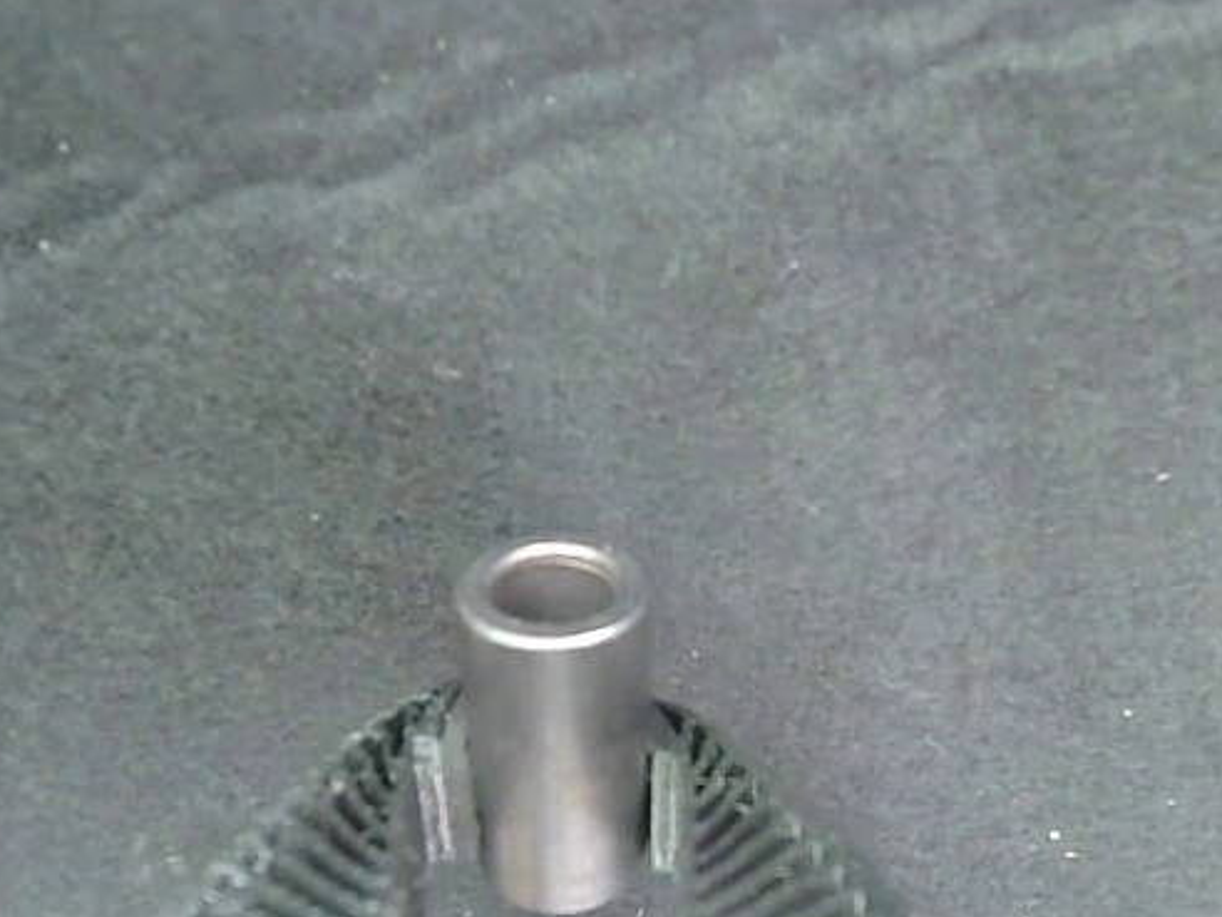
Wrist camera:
40 mm: is the grey sleeve seen at <552, 699> wider than that? (yes/no)
If something is missing from the image, reply 'None'.
Answer:
No
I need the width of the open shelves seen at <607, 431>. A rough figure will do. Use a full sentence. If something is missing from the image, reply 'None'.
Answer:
None
